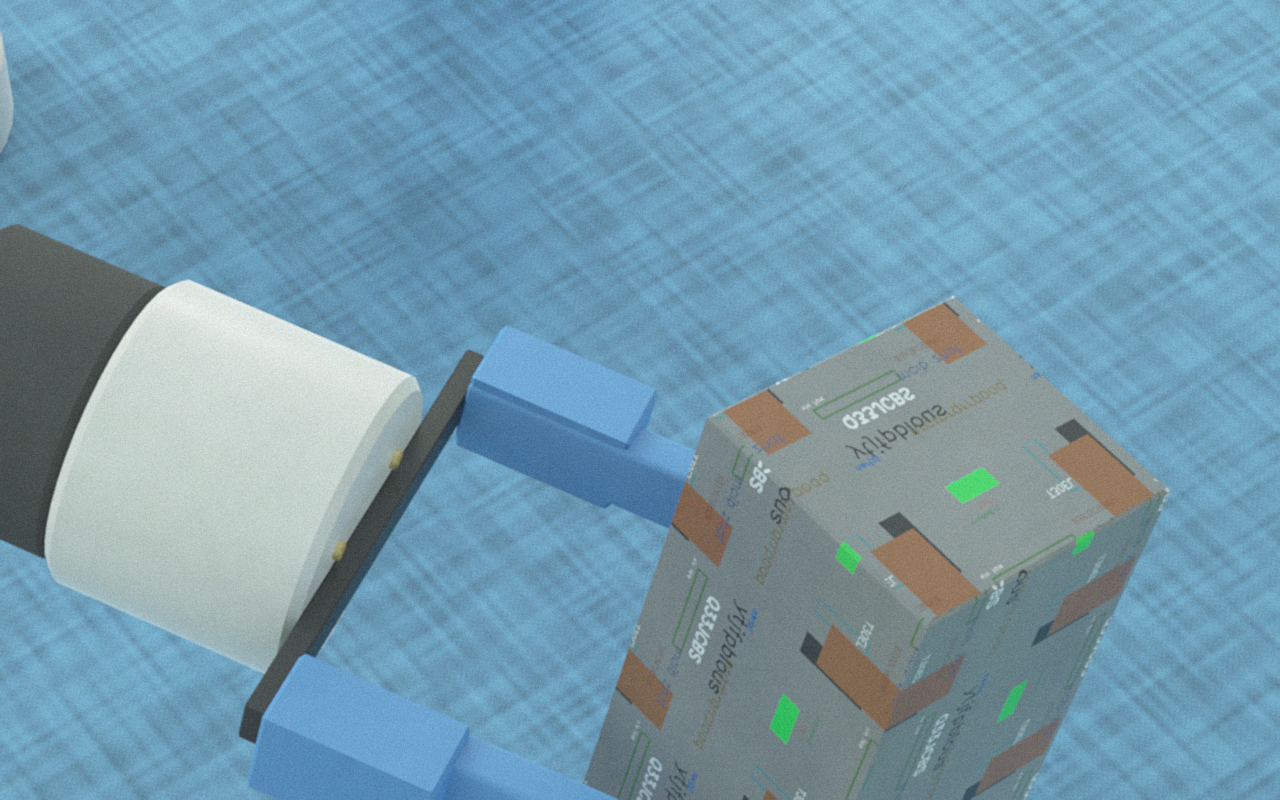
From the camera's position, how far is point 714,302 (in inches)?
46.87

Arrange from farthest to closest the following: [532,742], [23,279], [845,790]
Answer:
1. [532,742]
2. [23,279]
3. [845,790]

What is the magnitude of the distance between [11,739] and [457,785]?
0.944 ft

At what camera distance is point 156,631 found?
110.8cm

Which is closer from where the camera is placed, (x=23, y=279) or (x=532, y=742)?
(x=23, y=279)

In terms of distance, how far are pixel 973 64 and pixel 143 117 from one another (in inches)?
10.84

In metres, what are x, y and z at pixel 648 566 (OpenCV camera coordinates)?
(0.003, 0.050, 1.124)

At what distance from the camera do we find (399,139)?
1235 mm

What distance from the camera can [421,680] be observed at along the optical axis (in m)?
1.098

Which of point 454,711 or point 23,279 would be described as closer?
point 23,279

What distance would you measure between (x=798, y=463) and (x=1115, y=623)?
0.338 meters

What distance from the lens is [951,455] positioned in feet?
2.650

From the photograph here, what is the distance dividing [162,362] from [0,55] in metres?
0.383

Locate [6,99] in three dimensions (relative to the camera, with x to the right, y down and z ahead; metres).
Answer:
(-0.205, -0.097, 1.222)

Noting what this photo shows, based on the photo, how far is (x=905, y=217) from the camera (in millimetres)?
1214

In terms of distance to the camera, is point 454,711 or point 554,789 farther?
point 454,711

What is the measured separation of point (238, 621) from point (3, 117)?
40.4cm

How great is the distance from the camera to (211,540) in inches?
33.52

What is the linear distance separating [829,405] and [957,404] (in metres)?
0.030

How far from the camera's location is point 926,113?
4.079 feet

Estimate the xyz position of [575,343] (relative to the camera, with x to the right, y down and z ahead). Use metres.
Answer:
(-0.020, -0.018, 1.179)

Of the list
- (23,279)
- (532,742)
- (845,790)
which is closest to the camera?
(845,790)

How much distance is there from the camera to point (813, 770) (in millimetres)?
817
